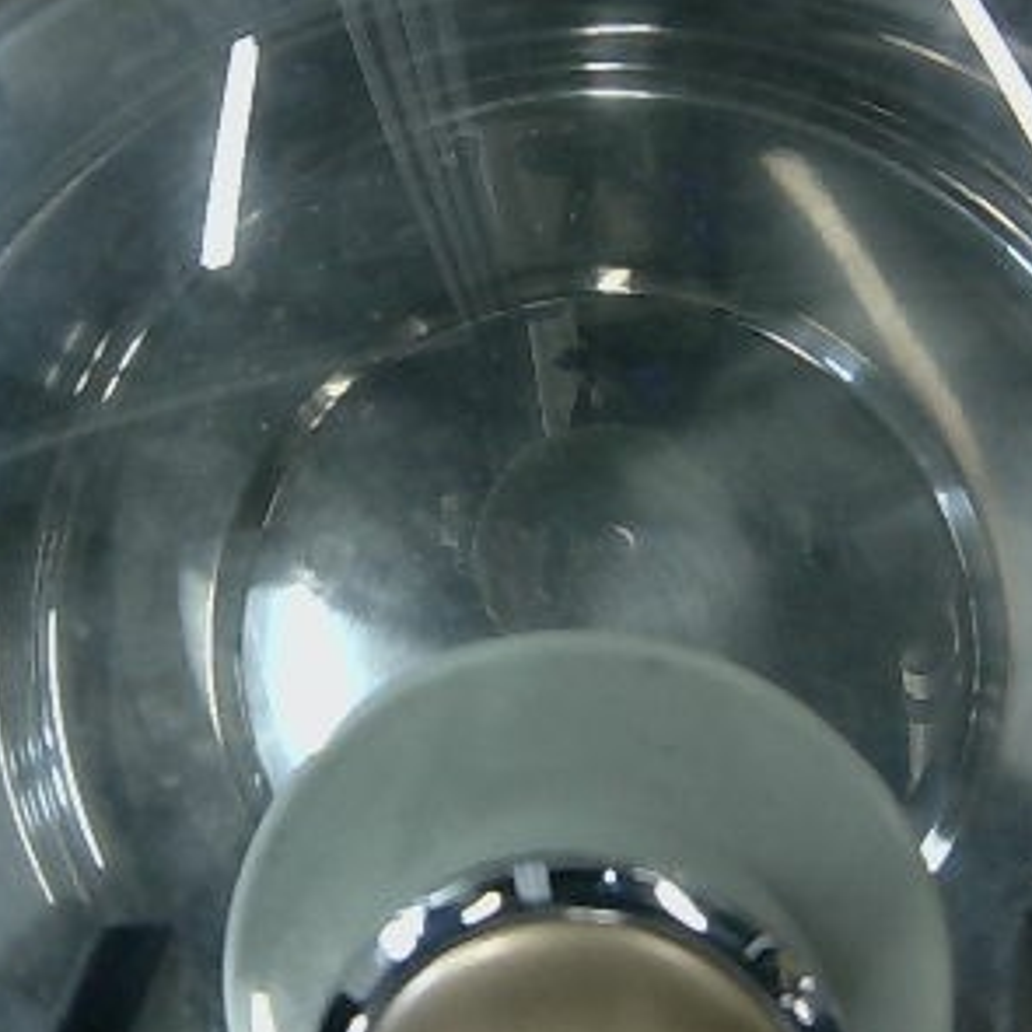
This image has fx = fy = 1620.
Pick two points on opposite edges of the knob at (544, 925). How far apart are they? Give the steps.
Real size ≈ 6.8 cm
Edges: (229, 925), (942, 925)
Apparent size = 942 − 229 = 713 px
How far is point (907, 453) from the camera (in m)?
0.266
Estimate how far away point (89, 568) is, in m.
0.262
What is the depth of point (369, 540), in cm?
28.1
